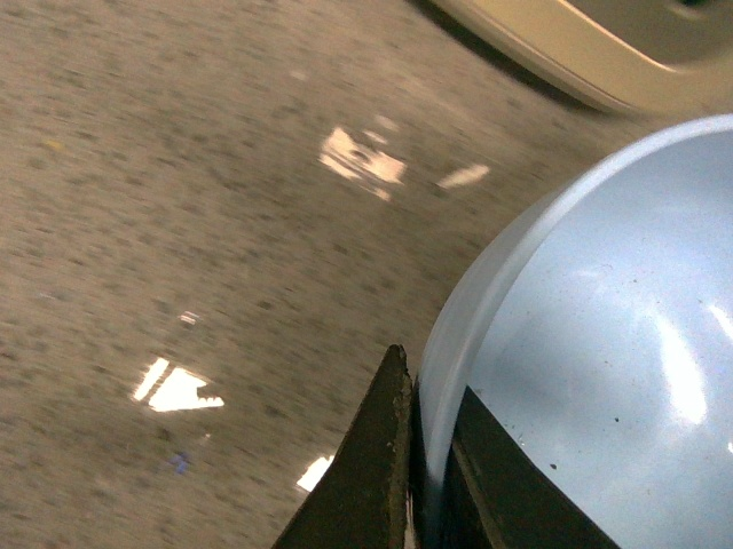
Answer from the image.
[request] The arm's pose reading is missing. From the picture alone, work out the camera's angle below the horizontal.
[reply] roughly 77°
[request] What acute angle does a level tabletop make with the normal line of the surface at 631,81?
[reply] roughly 0°
